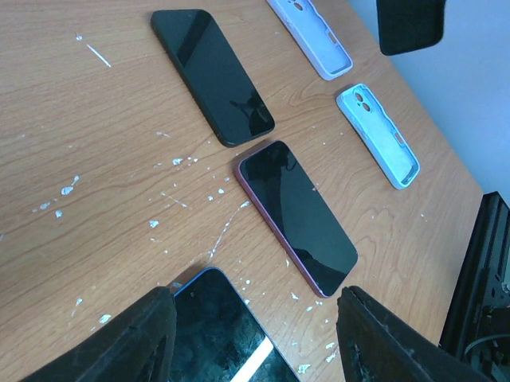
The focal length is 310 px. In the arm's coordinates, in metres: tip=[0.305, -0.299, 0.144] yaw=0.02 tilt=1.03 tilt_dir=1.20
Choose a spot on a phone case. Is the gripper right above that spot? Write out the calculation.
Phone case: at (395, 158)
Spot straight below the gripper: (142, 329)
Error right in the picture ≈ 0.306 m
Error up in the picture ≈ 0.229 m
Picture right, in the arm's axes = (cos(yaw), sin(yaw)) = (cos(0.02), sin(0.02)) = (1.000, 0.020)
Picture up, in the arm's axes = (-sin(yaw), cos(yaw)) = (-0.020, 1.000)
Move = error right * picture right + error up * picture up = 0.306 * (1.000, 0.020) + 0.229 * (-0.020, 1.000) = (0.301, 0.235) m
New position = tip + move = (0.305, -0.299) + (0.301, 0.235) = (0.606, -0.064) m
Length of the move = sqrt(0.301^2 + 0.235^2) = 0.382 m
Lined up (within 0.02 m)? 0.382 >= 0.02, so no
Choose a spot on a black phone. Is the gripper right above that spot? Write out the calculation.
Black phone: at (224, 91)
Spot straight below the gripper: (142, 329)
Error right in the picture ≈ 0.038 m
Error up in the picture ≈ 0.210 m
Picture right, in the arm's axes = (cos(yaw), sin(yaw)) = (cos(0.02), sin(0.02)) = (1.000, 0.020)
Picture up, in the arm's axes = (-sin(yaw), cos(yaw)) = (-0.020, 1.000)
Move = error right * picture right + error up * picture up = 0.038 * (1.000, 0.020) + 0.210 * (-0.020, 1.000) = (0.034, 0.211) m
New position = tip + move = (0.305, -0.299) + (0.034, 0.211) = (0.339, -0.088) m
Length of the move = sqrt(0.034^2 + 0.211^2) = 0.214 m
Lined up (within 0.02 m)? 0.214 >= 0.02, so no
